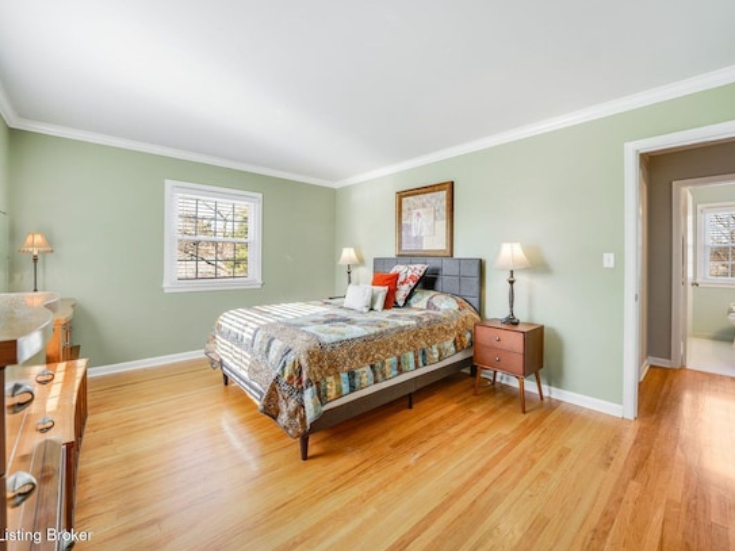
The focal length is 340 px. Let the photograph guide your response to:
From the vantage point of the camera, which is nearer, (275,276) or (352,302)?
(352,302)

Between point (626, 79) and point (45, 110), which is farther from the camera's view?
point (45, 110)

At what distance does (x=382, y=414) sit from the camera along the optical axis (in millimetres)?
2693

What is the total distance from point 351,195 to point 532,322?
3.18 meters

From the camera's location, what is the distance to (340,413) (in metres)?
2.22

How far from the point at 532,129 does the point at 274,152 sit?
2.73 m

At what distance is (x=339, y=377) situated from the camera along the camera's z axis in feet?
7.23

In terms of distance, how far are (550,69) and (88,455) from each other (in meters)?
3.79

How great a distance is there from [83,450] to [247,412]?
989mm

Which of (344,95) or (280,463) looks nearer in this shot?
(280,463)

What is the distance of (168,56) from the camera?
6.92 ft

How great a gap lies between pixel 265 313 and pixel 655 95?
349 centimetres

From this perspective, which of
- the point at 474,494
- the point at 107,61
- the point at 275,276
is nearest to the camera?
the point at 474,494

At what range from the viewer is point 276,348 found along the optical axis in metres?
2.25

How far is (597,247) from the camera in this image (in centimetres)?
275

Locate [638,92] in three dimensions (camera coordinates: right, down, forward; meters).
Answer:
(2.01, -1.36, 2.46)

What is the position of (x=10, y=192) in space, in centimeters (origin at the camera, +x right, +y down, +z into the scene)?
(-320, -74, 312)

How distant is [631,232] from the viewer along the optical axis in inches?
101

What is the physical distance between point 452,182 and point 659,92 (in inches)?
71.5

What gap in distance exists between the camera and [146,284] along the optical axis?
3.82 metres

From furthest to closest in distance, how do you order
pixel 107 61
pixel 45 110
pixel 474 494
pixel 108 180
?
pixel 108 180 → pixel 45 110 → pixel 107 61 → pixel 474 494

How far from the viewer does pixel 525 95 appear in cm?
254

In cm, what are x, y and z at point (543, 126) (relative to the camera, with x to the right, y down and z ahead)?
(159, -134, 301)
